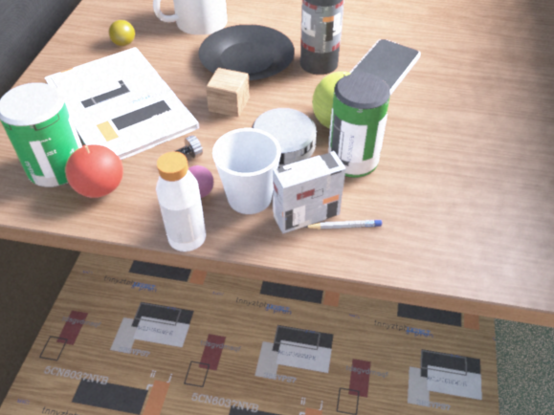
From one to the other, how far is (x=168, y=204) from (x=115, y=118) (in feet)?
0.837

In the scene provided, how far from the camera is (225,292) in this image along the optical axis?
57.63 inches

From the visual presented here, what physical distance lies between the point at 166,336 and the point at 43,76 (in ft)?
2.372

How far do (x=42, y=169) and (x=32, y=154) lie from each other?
26 millimetres

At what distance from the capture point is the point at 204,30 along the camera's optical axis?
94.2cm

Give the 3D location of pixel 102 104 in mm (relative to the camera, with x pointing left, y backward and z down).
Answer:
(245, -817, -145)

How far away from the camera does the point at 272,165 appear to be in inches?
25.20

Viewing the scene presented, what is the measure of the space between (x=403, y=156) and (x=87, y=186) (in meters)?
0.402

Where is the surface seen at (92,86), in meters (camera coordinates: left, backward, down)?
(0.268, -0.844, -0.176)

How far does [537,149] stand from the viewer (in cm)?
77.0

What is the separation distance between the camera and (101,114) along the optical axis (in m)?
0.804

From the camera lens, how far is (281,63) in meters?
0.876

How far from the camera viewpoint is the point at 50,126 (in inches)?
26.09

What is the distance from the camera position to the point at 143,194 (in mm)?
721

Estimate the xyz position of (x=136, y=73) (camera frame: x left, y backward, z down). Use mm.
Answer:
(210, -865, -201)

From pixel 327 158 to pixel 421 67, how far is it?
1.114 ft

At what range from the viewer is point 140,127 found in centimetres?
78.6
